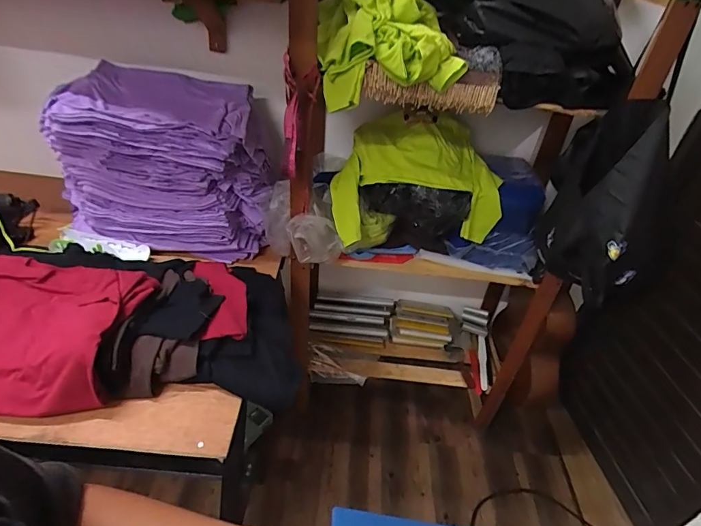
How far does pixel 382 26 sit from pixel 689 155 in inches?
41.77

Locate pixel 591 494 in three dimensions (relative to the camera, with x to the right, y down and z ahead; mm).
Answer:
(910, 872, 1590)

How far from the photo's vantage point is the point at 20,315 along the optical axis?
91.5 centimetres

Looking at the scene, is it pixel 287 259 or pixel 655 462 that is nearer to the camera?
pixel 287 259

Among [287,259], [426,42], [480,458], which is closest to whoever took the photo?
[426,42]

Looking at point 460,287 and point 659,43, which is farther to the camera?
point 460,287

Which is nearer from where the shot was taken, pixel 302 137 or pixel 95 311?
pixel 95 311

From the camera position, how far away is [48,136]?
1075mm

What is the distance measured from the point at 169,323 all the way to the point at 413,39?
0.771m

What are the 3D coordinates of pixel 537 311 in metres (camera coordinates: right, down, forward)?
(0.581, 0.151, 1.309)

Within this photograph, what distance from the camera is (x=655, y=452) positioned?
1.548 m

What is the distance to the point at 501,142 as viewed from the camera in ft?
4.207

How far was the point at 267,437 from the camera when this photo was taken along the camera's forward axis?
1598 mm

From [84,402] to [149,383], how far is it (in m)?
0.113

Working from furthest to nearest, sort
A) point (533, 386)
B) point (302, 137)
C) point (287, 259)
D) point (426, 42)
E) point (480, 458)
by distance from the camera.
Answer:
1. point (480, 458)
2. point (533, 386)
3. point (287, 259)
4. point (302, 137)
5. point (426, 42)

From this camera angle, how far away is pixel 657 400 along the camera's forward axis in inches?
61.40

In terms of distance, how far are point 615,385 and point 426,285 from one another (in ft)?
2.783

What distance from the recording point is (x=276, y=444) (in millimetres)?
1593

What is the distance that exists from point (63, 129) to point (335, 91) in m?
0.666

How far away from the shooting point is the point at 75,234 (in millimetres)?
1163

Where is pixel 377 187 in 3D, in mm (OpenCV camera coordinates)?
(73, -202, 1122)

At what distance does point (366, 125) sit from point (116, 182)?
0.704 m

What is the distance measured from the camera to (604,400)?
1.726m
